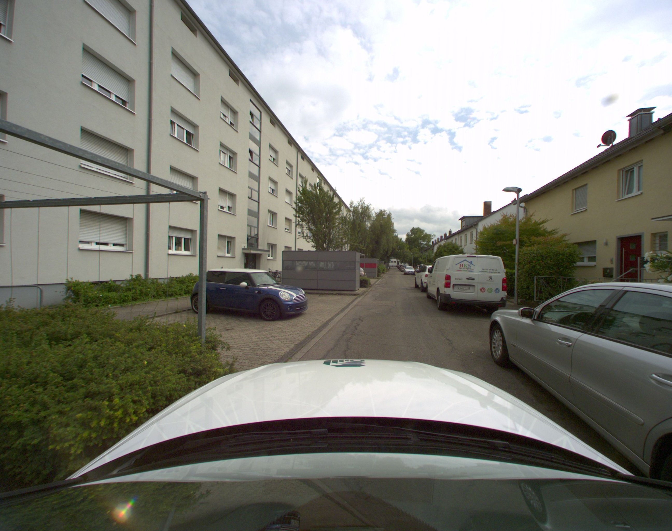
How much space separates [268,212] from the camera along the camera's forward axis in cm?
2167

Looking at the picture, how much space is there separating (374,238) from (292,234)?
2062 cm

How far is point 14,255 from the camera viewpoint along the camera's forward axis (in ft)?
23.3

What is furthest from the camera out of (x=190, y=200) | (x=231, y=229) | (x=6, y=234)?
(x=231, y=229)

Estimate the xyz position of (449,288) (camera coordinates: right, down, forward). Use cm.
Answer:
(343, 75, 791)

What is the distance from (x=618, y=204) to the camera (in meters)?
9.97

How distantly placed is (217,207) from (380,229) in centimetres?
3075

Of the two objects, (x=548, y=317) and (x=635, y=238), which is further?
(x=635, y=238)

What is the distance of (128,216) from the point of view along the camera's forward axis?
10.1 meters

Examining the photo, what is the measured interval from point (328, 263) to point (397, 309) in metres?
6.78

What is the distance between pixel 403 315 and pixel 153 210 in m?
11.5

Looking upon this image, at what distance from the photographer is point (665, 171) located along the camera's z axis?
8230 millimetres

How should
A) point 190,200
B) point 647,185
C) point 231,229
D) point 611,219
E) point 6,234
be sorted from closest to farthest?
point 190,200 → point 6,234 → point 647,185 → point 611,219 → point 231,229

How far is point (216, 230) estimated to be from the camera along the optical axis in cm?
1510

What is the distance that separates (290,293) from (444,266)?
5.01 m

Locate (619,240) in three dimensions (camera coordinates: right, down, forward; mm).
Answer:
(11096, -922, 10008)

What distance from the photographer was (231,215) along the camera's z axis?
53.8 feet

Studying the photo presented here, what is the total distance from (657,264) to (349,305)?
779 centimetres

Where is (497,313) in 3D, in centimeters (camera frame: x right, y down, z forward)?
(255, 80, 410)

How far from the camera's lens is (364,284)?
17.6m

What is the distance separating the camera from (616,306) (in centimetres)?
210

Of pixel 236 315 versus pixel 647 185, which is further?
pixel 647 185

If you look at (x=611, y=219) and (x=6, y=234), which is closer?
(x=6, y=234)
